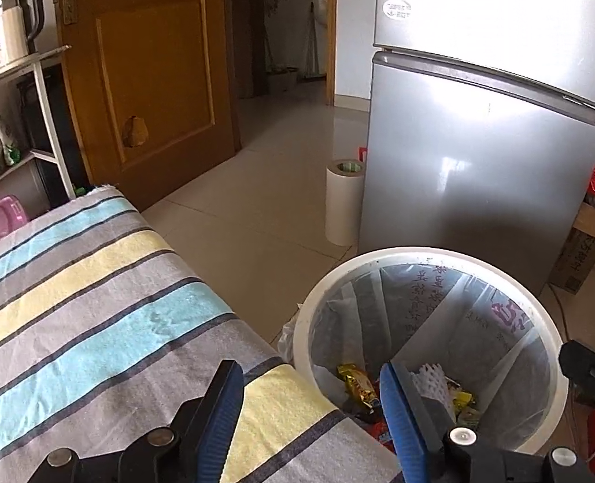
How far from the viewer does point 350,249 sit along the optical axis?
1.114m

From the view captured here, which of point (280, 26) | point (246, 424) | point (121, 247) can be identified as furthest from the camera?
point (280, 26)

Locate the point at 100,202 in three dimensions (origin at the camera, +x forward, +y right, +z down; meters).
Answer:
(0.381, -0.237, -0.052)

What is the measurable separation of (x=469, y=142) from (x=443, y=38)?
0.209m

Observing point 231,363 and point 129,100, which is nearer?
point 231,363

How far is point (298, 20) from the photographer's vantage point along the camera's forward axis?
10.208 feet

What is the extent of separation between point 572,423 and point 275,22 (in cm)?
348.5

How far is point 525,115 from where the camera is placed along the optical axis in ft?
1.686

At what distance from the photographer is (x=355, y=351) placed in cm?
39.0

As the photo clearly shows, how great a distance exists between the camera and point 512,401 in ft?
0.918

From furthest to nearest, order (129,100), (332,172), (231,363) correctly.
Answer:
(129,100)
(332,172)
(231,363)

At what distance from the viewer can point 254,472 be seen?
0.149 metres

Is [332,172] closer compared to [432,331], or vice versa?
[432,331]

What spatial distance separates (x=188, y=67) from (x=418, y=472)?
5.049ft

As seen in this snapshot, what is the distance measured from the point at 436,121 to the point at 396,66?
132 mm

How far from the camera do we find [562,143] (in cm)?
49.5

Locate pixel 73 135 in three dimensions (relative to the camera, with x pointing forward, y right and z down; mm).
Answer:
(1010, -767, -381)

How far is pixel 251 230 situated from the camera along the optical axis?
1.217 m

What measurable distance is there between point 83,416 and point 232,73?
1.641 m

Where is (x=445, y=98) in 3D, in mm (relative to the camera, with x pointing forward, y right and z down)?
(588, 271, -274)

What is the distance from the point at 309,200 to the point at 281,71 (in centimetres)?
217.2

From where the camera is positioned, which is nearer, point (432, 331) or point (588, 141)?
point (432, 331)

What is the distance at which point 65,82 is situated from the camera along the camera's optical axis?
89.5 cm
